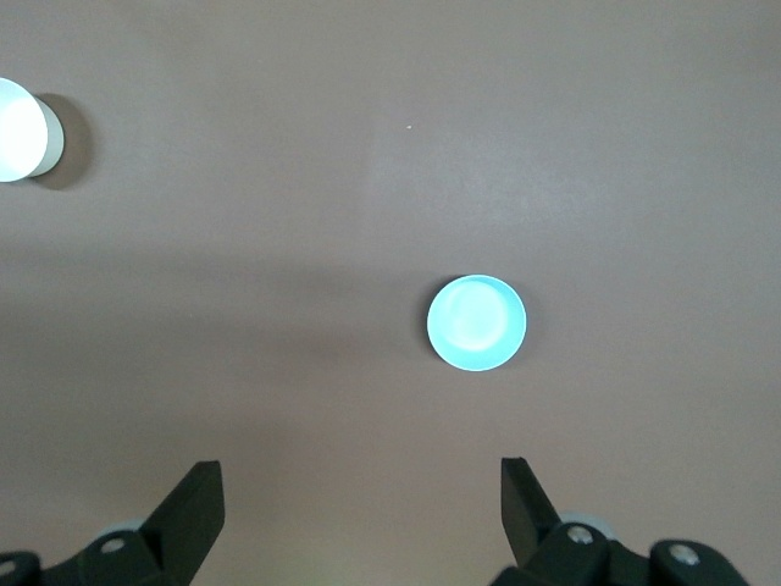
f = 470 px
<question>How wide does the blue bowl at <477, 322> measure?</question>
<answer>12.3 cm</answer>
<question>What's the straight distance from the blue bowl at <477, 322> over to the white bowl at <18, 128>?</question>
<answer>61.3 cm</answer>
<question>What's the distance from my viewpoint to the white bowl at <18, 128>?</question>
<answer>57.1 cm</answer>
